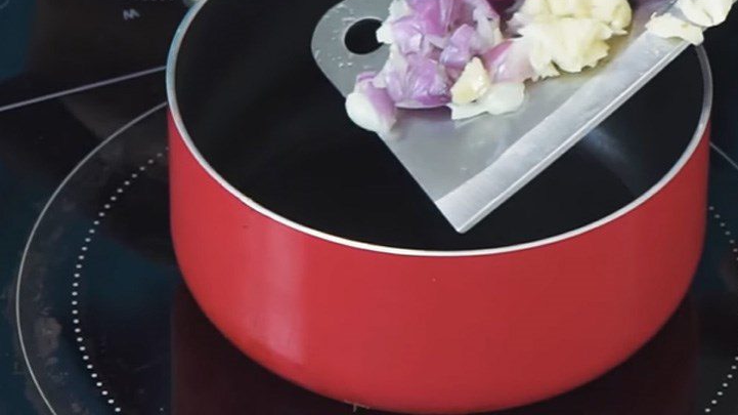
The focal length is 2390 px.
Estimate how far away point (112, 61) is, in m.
0.780
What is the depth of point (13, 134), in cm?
75.0
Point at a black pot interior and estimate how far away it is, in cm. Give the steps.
Pixel: (347, 163)
Edge pixels: (179, 56), (654, 183)
Span in pixels = sqrt((654 - 179)^2 + (183 - 56)^2) = 492 px
True span ≈ 15.0 cm
Depth = focal length * true span / span in pixels = 2390 * 15.0 / 492 = 72.9 cm
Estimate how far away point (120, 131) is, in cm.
75.1
